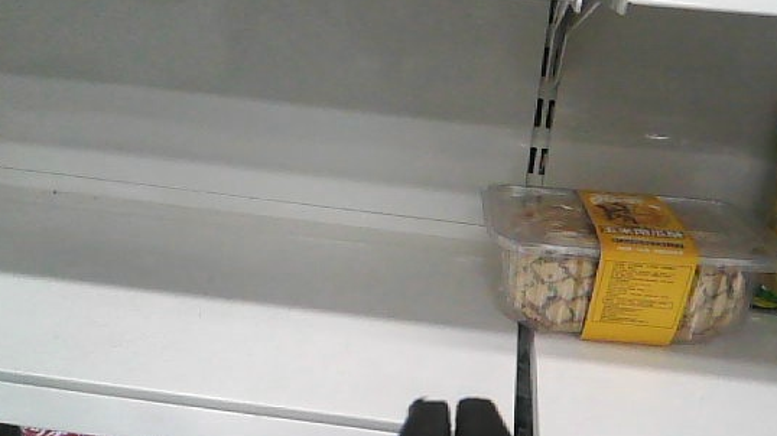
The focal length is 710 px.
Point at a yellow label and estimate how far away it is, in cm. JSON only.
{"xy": [649, 256], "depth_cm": 53.7}
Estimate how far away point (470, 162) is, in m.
0.750
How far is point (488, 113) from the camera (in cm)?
72.5
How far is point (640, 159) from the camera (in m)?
0.727
